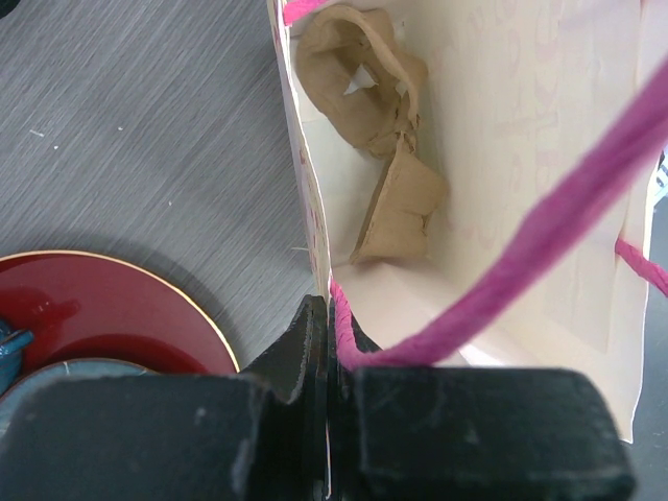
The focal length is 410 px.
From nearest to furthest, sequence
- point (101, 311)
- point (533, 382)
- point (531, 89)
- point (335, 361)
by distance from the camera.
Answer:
1. point (533, 382)
2. point (335, 361)
3. point (531, 89)
4. point (101, 311)

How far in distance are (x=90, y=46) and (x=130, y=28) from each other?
0.118 ft

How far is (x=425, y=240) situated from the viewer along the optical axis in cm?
34.5

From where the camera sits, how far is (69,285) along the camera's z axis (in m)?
0.36

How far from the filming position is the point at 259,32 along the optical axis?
13.30 inches

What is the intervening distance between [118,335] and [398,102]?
0.32 meters

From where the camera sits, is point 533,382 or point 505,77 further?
point 505,77

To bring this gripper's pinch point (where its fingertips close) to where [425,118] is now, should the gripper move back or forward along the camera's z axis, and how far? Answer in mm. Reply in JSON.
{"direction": "forward", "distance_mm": 176}

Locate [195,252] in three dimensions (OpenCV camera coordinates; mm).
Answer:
(-126, -1, 370)

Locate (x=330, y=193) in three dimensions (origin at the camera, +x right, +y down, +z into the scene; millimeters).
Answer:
(-4, -51, 358)

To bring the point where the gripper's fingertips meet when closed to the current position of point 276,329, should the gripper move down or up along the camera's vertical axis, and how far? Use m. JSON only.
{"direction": "down", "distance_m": 0.055}

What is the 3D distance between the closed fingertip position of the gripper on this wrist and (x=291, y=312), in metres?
0.25

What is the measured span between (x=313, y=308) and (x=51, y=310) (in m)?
0.34

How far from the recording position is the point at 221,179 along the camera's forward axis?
35.9 centimetres

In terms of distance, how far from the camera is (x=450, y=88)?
0.944 ft

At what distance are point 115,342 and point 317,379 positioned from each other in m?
0.36

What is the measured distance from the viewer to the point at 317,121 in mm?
346

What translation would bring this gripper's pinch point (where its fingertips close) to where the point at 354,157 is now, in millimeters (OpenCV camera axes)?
(20, -101, 207)

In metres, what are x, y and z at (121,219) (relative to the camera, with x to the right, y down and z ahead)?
(-0.188, -0.029, 0.358)

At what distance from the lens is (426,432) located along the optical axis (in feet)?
0.10

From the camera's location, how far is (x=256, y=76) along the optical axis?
345 mm

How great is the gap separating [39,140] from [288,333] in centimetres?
35.0

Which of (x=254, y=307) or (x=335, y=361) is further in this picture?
(x=254, y=307)

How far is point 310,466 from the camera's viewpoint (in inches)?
2.47

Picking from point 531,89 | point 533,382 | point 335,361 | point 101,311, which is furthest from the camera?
point 101,311

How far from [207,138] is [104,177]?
94 millimetres

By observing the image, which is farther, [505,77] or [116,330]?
[116,330]
